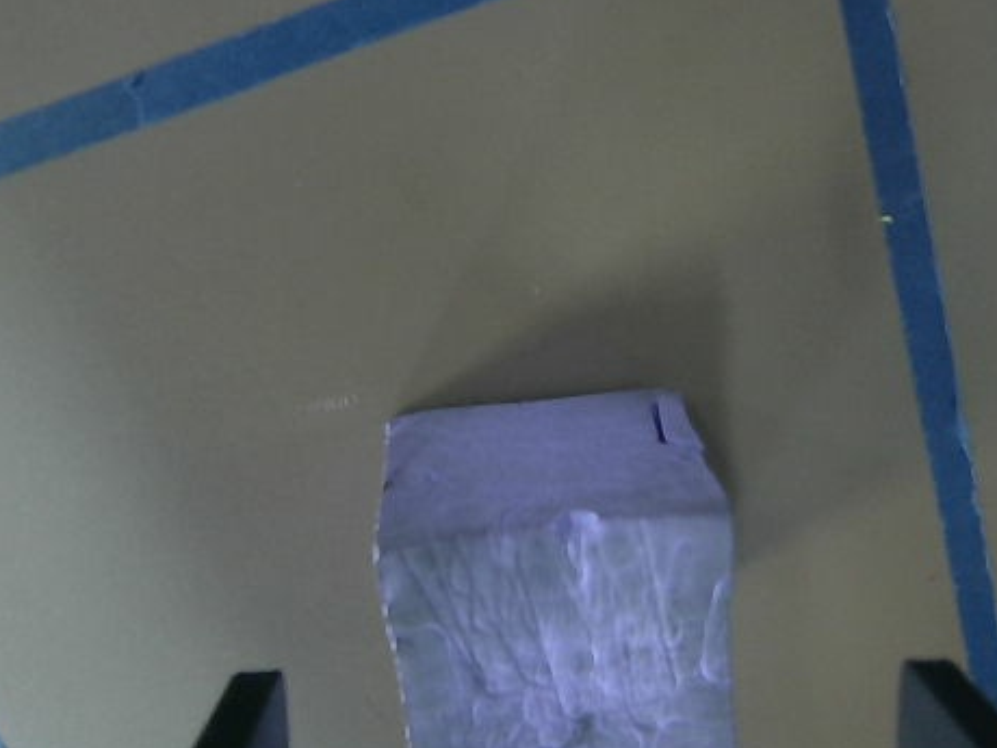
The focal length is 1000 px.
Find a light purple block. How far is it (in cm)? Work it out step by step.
Position in the image: (555, 532)
Edge pixels: (388, 625), (728, 588)
Apparent span = sqrt((728 - 388)**2 + (625 - 588)**2) = 342 px
Actual span ~ 5.7 cm
Depth = focal length * actual span / apparent span = 1000 * 5.7 / 342 = 16.7 cm
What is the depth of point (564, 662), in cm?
16.9
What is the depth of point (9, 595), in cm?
22.0
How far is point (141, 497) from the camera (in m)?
0.21
